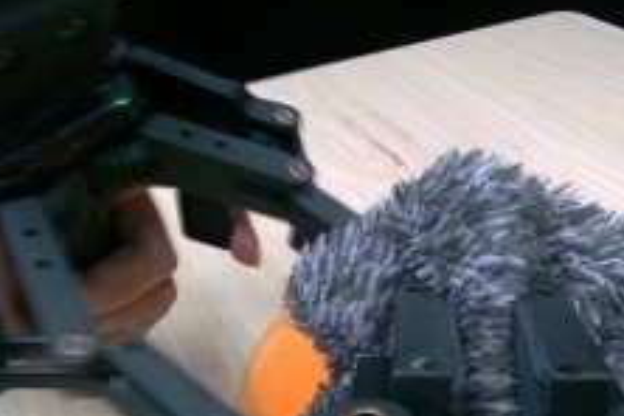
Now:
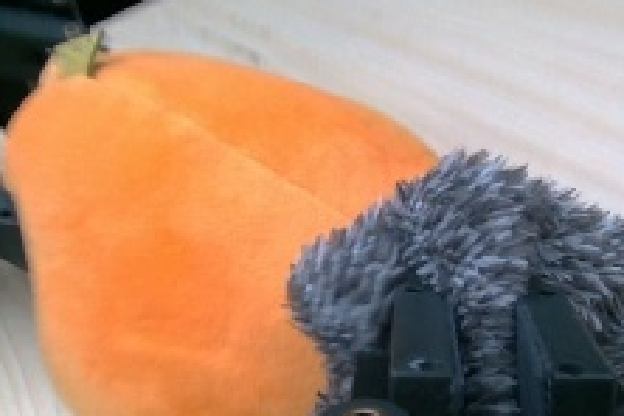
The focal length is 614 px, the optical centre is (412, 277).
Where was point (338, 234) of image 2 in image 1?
moved
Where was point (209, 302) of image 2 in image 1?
out of view
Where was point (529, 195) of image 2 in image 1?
moved
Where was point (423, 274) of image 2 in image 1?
moved
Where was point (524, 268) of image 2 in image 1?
moved
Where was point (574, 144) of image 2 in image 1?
out of view
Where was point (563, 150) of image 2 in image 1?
out of view
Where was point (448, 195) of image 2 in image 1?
moved
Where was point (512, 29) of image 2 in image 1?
out of view
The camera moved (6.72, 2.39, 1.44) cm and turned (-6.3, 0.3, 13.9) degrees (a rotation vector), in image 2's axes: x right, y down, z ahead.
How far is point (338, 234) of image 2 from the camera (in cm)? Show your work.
In image 1: it moved, so can't triangulate
Estimated depth: about 11.7 cm
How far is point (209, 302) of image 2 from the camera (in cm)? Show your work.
In image 1: out of view, so can't triangulate
Estimated depth: about 13.2 cm
